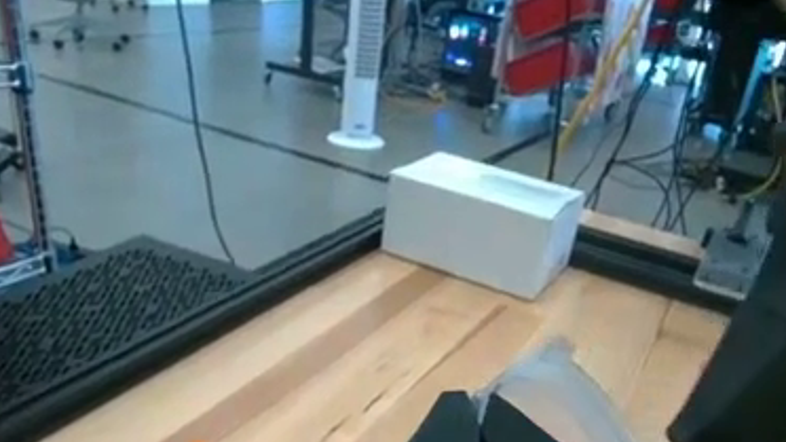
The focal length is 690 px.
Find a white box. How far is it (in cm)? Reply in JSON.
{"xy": [480, 223], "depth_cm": 60.2}
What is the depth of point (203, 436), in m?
0.405
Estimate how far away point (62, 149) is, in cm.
306.7
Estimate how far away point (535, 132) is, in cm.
398.5
